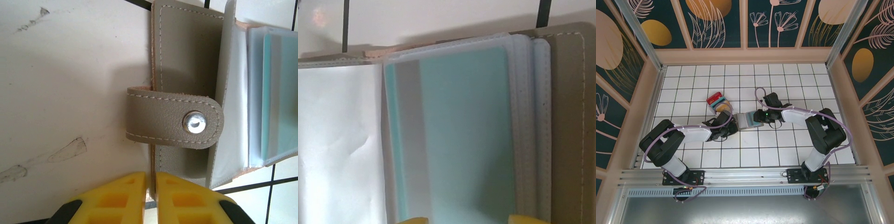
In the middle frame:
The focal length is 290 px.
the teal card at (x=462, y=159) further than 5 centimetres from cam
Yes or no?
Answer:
yes
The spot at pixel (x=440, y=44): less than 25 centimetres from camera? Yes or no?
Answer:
yes
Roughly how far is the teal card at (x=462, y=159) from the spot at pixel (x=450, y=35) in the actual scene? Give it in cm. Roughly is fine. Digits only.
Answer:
5
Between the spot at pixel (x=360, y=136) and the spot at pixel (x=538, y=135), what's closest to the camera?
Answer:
spot at pixel (x=538, y=135)
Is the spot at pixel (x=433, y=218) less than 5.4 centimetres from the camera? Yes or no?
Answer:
no
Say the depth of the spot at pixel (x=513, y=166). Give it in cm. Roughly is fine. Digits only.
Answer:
10
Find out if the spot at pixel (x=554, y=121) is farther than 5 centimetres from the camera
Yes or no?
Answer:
yes
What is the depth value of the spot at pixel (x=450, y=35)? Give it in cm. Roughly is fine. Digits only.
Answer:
12
